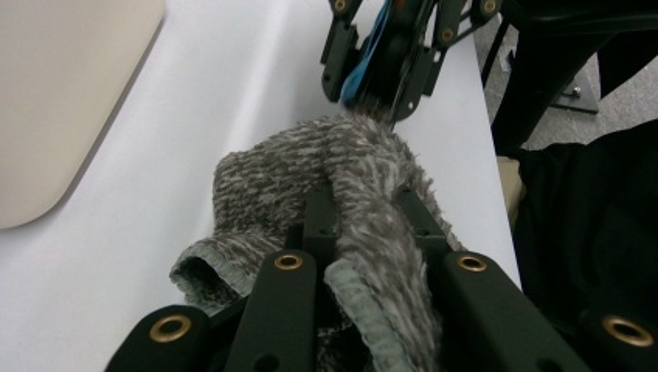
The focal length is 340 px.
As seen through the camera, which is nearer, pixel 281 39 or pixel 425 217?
pixel 425 217

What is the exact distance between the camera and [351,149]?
0.330 feet

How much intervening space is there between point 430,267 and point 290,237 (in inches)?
1.48

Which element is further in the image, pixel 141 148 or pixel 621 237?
pixel 621 237

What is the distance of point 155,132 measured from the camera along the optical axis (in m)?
0.247

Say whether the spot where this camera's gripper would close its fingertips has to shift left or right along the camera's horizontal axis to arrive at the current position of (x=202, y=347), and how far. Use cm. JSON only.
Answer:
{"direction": "left", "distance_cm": 3.1}

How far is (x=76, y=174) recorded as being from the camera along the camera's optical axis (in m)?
0.225

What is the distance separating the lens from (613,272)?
0.871 ft

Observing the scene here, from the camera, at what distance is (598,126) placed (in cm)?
120.6

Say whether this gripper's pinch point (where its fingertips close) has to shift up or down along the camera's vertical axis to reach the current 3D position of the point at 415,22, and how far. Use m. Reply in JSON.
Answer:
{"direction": "up", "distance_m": 0.086}

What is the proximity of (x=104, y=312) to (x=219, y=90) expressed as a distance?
0.573 ft

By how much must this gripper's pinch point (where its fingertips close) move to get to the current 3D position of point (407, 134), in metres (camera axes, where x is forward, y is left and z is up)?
(0.152, -0.052, 0.049)

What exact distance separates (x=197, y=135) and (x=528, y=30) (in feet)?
1.044

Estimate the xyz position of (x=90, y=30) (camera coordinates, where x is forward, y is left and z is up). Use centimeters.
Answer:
(21.1, 15.1, 9.9)

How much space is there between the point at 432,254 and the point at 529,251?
0.923ft

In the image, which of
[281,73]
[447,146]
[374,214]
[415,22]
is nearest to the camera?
[374,214]

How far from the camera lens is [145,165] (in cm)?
23.3

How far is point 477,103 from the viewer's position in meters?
0.289

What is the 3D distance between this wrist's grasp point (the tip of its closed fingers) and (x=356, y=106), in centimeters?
8.1

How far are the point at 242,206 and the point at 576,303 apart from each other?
277mm

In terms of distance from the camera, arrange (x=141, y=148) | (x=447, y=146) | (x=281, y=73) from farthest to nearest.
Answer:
(x=281, y=73) > (x=447, y=146) > (x=141, y=148)

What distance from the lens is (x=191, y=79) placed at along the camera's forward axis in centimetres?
27.5

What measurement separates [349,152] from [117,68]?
0.747ft

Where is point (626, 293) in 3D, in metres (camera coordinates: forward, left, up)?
(0.255, -0.227, -0.082)

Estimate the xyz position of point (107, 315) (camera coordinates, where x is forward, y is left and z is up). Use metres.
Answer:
(0.185, 0.123, -0.072)

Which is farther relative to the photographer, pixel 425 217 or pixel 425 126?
pixel 425 126

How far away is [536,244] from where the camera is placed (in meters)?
0.309
